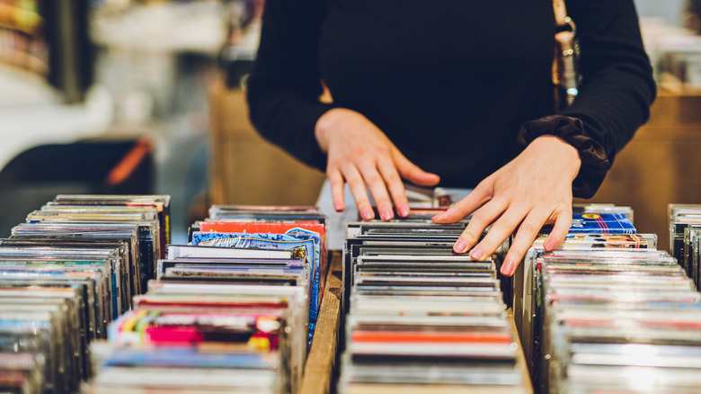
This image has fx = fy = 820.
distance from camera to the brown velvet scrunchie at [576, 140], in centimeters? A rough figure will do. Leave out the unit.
91
